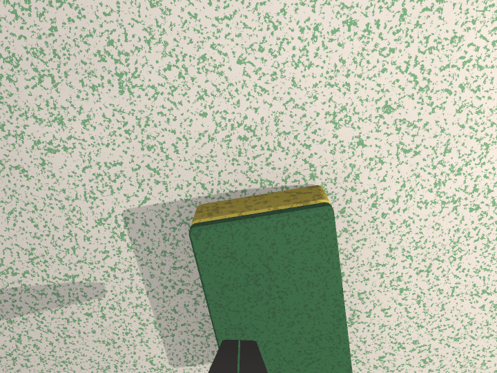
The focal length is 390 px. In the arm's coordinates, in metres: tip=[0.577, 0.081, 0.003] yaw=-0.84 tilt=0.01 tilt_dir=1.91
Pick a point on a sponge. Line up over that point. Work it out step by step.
Sponge: at (275, 278)
Where the gripper would land: (241, 301)
Error right in the image ≈ 0.015 m
Error up in the image ≈ 0.012 m
Image right, in the arm's axes = (cos(yaw), sin(yaw)) = (cos(-0.84), sin(-0.84)) = (0.667, -0.745)
Image up, in the arm's axes = (-sin(yaw), cos(yaw)) = (0.745, 0.667)
Move = error right × image right + error up × image up = 0.015 × (0.667, -0.745) + 0.012 × (0.745, 0.667) = (0.019, -0.003) m
Target = tip + move = (0.577, 0.081) + (0.019, -0.003) = (0.596, 0.078) m
Length of the move = √(0.019² + (-0.003)²) = 0.019 m
Already lined up (within 0.02 m)? 0.019 < 0.02, so yes
